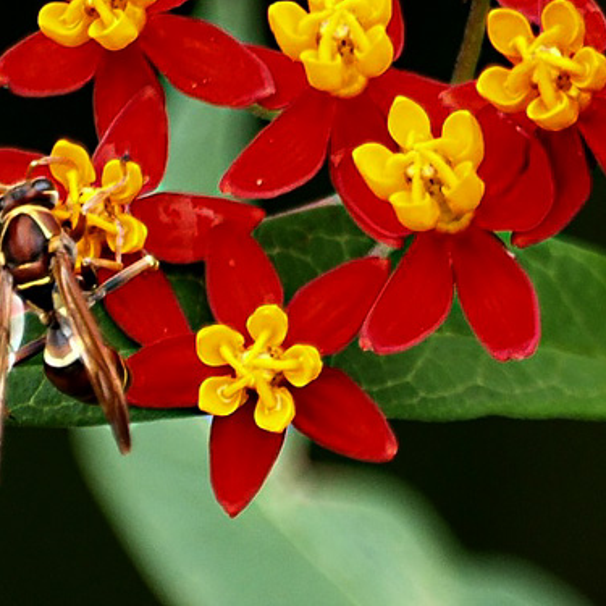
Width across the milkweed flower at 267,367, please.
1.4 centimeters
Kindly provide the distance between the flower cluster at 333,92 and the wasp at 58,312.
1.9 centimeters
